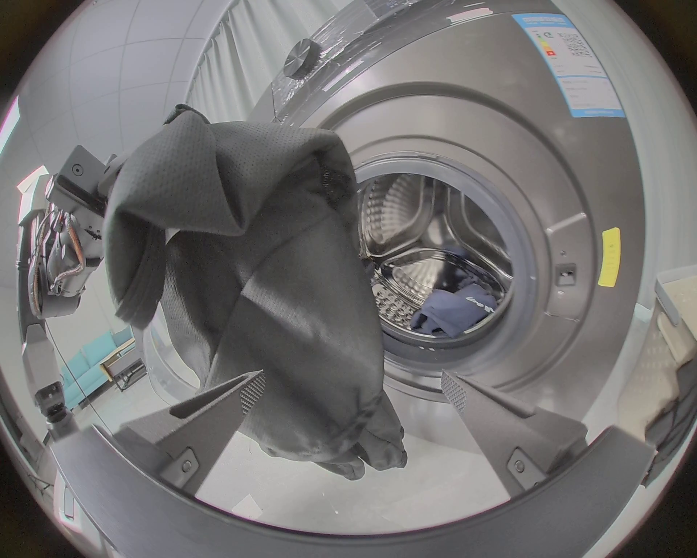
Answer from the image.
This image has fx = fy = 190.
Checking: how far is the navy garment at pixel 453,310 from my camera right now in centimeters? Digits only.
35.2
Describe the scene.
A robot's wrist camera looks toward a silver-grey front-loading washing machine, with gripper jaws visible along the bottom edge. A dark grey garment hangs in front of the machine, and a navy cloth item lies inside. The room around it is pale, with a light curtain behind and a teal sofa off to the left.
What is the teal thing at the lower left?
It looks like a teal sofa.
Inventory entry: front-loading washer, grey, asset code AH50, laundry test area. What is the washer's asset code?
The washer's asset code is AH50.
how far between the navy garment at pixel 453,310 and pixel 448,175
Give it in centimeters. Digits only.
28.4
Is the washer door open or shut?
Open
